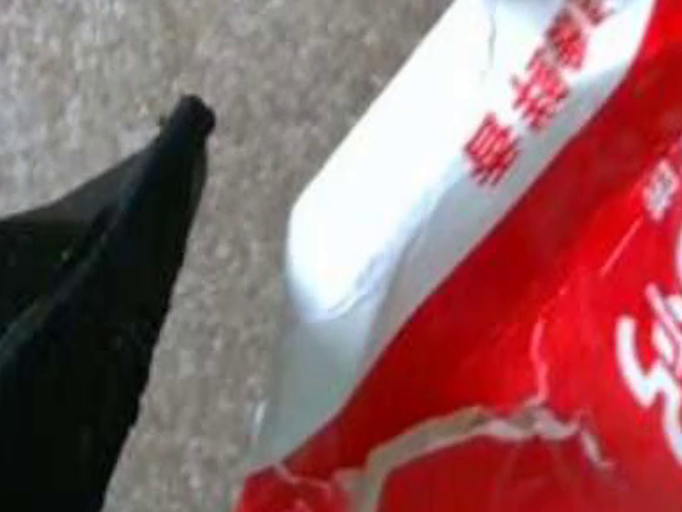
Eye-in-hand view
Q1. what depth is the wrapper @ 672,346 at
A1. roughly 12.9 cm

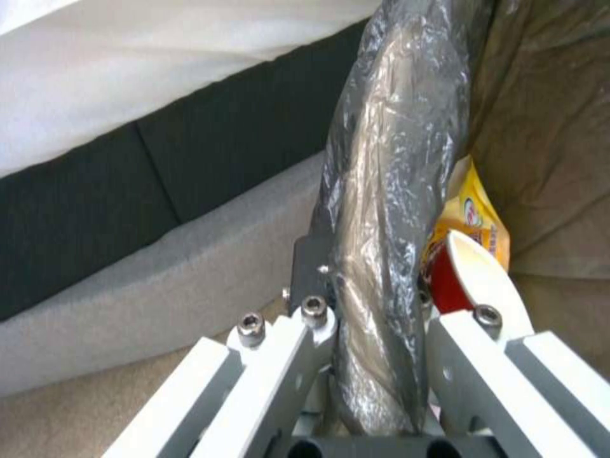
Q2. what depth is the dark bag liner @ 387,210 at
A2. roughly 9.5 cm

